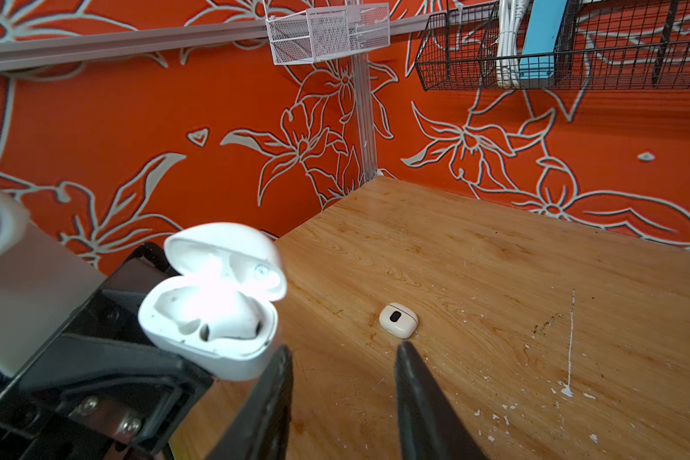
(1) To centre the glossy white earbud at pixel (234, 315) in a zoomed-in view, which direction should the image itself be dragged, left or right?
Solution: Right
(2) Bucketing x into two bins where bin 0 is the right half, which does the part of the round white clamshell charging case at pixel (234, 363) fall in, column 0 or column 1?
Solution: Column 1
